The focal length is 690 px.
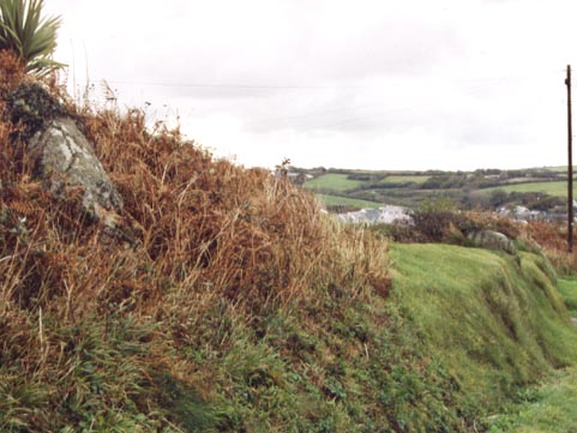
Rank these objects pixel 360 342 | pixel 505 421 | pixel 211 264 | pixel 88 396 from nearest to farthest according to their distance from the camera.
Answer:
pixel 88 396, pixel 211 264, pixel 360 342, pixel 505 421

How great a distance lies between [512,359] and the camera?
14408mm

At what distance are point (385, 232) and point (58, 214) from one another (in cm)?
1469

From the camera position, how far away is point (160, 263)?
718cm

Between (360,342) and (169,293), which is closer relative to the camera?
(169,293)

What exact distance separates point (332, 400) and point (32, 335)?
367 centimetres

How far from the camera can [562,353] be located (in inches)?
736

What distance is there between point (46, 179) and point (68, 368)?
2559 millimetres

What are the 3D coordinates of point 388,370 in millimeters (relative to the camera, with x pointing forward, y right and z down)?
(9459, 1371, 2114)

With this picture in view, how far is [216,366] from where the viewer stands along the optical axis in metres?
6.47

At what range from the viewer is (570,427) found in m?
12.8

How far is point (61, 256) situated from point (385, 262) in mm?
7349

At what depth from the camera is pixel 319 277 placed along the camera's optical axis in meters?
9.53

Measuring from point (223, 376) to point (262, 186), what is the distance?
4678mm

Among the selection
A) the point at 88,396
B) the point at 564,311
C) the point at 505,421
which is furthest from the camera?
the point at 564,311

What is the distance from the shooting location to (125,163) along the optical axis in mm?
8597

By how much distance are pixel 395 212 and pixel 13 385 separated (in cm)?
1969

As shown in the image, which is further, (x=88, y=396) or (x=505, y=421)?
(x=505, y=421)

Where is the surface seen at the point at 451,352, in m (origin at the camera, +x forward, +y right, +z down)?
(11.95, 2.84, 2.36)

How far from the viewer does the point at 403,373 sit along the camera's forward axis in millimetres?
9618

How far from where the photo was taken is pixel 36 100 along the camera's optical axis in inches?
304

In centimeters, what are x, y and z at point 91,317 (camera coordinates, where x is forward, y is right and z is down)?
(565, -160, 82)

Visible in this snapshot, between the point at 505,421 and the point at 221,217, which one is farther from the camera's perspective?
the point at 505,421
